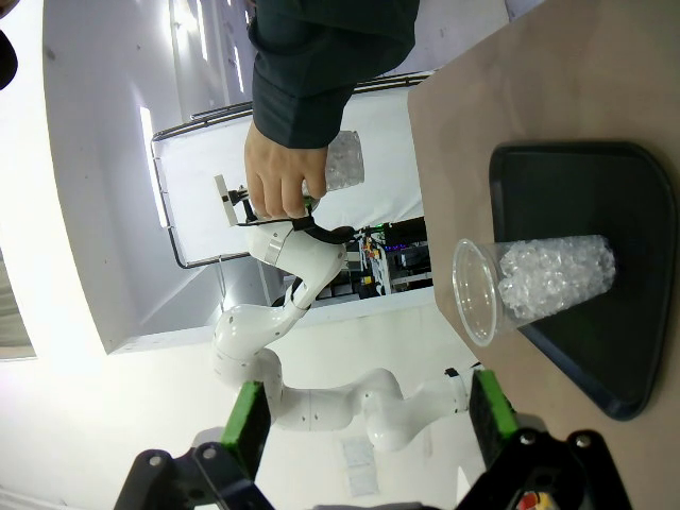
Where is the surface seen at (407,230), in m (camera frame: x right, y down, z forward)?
(0.462, -0.246, 2.570)

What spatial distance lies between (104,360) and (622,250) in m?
2.624

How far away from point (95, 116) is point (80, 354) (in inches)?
67.06

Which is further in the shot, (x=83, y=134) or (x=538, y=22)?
(x=83, y=134)

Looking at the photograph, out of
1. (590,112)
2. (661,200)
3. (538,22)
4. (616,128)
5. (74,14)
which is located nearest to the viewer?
(661,200)

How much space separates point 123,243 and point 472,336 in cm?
284.3

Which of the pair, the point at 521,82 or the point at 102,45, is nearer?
the point at 521,82

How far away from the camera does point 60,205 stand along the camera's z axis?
1863 mm

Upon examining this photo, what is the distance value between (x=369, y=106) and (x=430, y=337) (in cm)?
141.1

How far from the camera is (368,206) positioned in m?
2.317

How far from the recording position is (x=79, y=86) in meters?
2.028

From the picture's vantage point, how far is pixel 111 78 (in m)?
2.423

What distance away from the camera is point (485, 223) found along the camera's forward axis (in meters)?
0.603

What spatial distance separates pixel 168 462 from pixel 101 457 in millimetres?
3118

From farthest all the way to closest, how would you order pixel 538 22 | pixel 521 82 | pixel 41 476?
1. pixel 41 476
2. pixel 521 82
3. pixel 538 22

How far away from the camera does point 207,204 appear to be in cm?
236.7

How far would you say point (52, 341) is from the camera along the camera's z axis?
6.762 feet

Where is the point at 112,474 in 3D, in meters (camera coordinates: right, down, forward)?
(-1.772, 1.621, 2.263)

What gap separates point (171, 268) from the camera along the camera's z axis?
3290mm

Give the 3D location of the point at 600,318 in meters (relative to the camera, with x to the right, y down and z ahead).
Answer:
(0.269, 0.054, 0.325)

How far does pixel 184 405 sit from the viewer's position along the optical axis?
215.2 cm

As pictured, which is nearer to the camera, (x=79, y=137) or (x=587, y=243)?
(x=587, y=243)

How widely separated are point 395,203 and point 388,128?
0.473 metres
